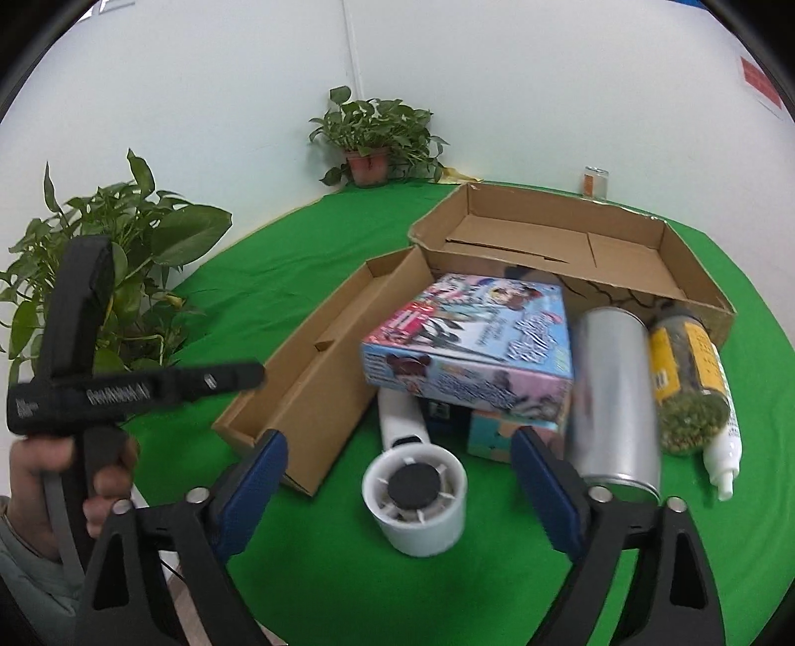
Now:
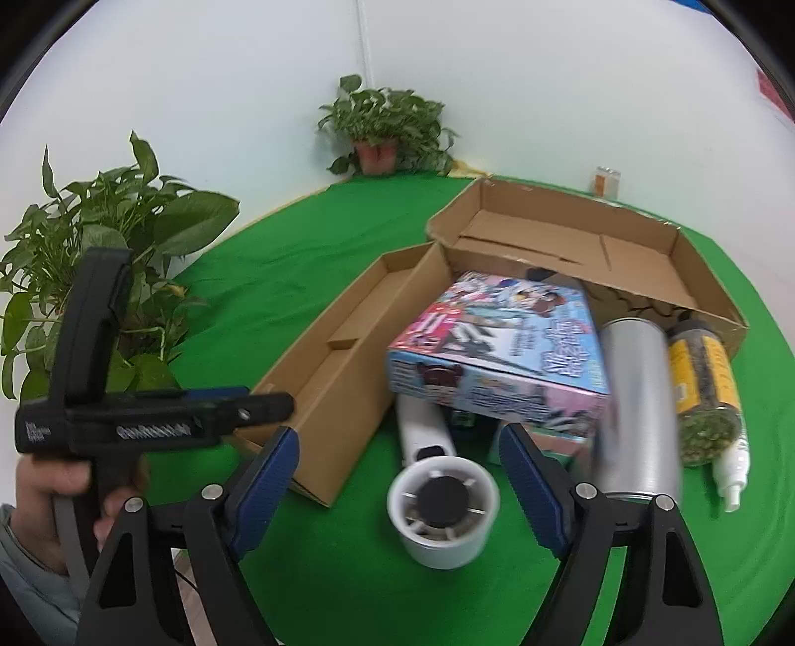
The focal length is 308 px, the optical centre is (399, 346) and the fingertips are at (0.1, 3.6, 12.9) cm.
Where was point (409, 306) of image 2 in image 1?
[387, 306]
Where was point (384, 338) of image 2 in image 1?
[360, 334]
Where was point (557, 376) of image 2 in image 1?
[520, 363]
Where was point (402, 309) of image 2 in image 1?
[380, 309]
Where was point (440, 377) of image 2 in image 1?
[410, 368]
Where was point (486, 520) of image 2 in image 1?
[456, 503]
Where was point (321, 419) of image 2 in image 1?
[301, 411]
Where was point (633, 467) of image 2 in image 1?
[609, 453]
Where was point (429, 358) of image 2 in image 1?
[398, 350]
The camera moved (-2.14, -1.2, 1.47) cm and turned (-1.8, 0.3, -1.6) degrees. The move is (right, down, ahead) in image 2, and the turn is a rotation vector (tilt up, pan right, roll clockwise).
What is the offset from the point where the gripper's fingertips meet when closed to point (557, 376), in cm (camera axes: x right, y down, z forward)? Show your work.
In image 1: (520, 363)
Lens distortion: too large to triangulate
Estimated depth ≈ 17.7 cm
Right of the camera ≈ 10.1 cm
Down from the camera ≈ 2.0 cm
Offset = (right, down, depth) - fingertips = (10.1, 2.0, 17.7) - (0.1, 3.6, 12.9) = (10.0, -1.6, 4.8) cm
Between the fingers? no
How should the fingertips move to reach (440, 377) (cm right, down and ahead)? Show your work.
In image 1: (410, 368)
Lens distortion: small
With the camera's turn undone = (410, 368) rotated by (1.8, -0.3, 1.6) degrees = (408, 359)
Disparity in x = 408 - 440 = -32 px
Pixels from centre = 408 - 399 = 9 px
Depth = (focal length * move right - pixels from centre * move ahead) / disparity = (308 * (-2.14) - 9 * 1.47) / (-32) = (-659.12 - 13.23) / (-32) = -672.35 / (-32) = 21.0 cm
Right of the camera = (x - centre x) * depth / focal length = (440 - 399) * 21.0 / 308 = 2.8 cm
Down from the camera = (y - centre y) * depth / focal length = (377 - 346) * 21.0 / 308 = 2.1 cm
Offset = (right, down, depth) - fingertips = (2.8, 2.1, 21.0) - (0.1, 3.6, 12.9) = (2.7, -1.5, 8.1) cm
Between the fingers? no
